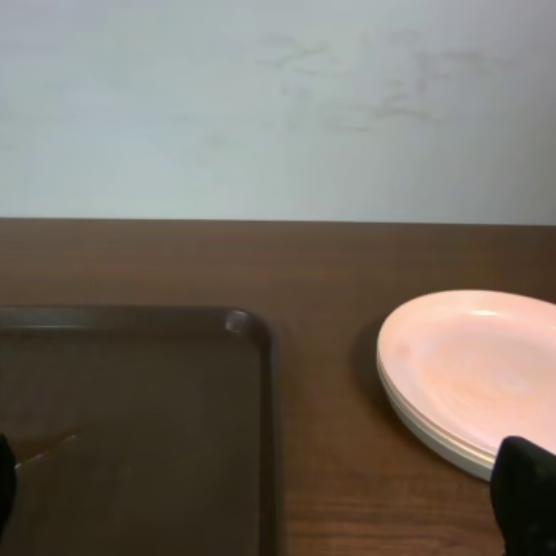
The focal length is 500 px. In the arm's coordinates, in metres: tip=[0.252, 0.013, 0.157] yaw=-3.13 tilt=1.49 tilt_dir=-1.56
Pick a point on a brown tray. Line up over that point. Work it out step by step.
Brown tray: at (125, 391)
Spot straight below the gripper: below the picture
Offset right in the picture ≈ -0.093 m
Offset up in the picture ≈ 0.205 m
Picture right, in the arm's axes = (cos(yaw), sin(yaw)) = (cos(-3.13), sin(-3.13)) = (-1.000, -0.012)
Picture up, in the arm's axes = (-sin(yaw), cos(yaw)) = (0.012, -1.000)
Move = offset right * picture right + offset up * picture up = -0.093 * (-1.000, -0.012) + 0.205 * (0.012, -1.000) = (0.095, -0.204) m
Goal = tip + move = (0.252, 0.013) + (0.095, -0.204) = (0.347, -0.191) m
Distance to move = sqrt(0.095^2 + (-0.204)^2) = 0.225 m
Lined up before moving (within 0.02 m)? 0.225 >= 0.02, so no
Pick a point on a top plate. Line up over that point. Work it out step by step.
Top plate: at (507, 368)
Spot straight below the gripper: below the picture
Offset right in the picture ≈ 0.184 m
Offset up in the picture ≈ 0.221 m
Picture right, in the arm's axes = (cos(yaw), sin(yaw)) = (cos(-3.13), sin(-3.13)) = (-1.000, -0.012)
Picture up, in the arm's axes = (-sin(yaw), cos(yaw)) = (0.012, -1.000)
Move = offset right * picture right + offset up * picture up = 0.184 * (-1.000, -0.012) + 0.221 * (0.012, -1.000) = (-0.181, -0.223) m
Goal = tip + move = (0.252, 0.013) + (-0.181, -0.223) = (0.071, -0.210) m
Distance to move = sqrt((-0.181)^2 + (-0.223)^2) = 0.287 m
Lined up before moving (within 0.02 m)? 0.287 >= 0.02, so no
